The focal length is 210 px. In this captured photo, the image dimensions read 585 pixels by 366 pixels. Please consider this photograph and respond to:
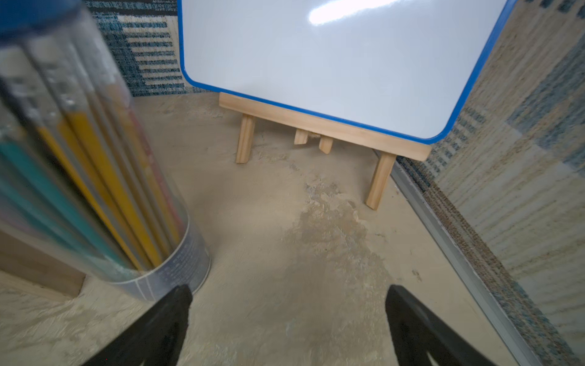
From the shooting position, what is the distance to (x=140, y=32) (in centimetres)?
34.2

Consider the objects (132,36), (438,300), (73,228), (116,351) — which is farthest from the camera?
(132,36)

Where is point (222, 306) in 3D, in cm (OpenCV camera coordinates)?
(-6.3, 10.3, 18.6)

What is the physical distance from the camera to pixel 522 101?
0.685 ft

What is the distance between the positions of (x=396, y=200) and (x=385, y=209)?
23mm

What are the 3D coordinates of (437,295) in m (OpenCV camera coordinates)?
(0.145, 0.105, 0.211)

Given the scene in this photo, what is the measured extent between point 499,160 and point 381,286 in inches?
7.36

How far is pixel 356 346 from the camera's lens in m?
0.178

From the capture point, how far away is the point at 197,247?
0.557 ft

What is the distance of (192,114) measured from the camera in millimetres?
350

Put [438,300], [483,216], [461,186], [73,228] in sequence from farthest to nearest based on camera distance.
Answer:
[461,186] > [483,216] > [438,300] > [73,228]

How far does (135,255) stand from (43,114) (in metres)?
0.079

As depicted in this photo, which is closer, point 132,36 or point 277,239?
point 277,239

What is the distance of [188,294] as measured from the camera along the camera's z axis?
0.307ft

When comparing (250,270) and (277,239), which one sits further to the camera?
(277,239)

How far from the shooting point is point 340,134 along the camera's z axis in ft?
0.706

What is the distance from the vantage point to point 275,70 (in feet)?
0.722

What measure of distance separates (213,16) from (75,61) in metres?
0.202

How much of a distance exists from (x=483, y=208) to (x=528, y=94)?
120 millimetres

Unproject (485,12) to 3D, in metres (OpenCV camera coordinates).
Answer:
(0.152, -0.125, 0.164)

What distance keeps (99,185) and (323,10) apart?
0.693 ft

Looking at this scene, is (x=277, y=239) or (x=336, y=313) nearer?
(x=336, y=313)

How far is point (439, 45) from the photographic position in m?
0.179
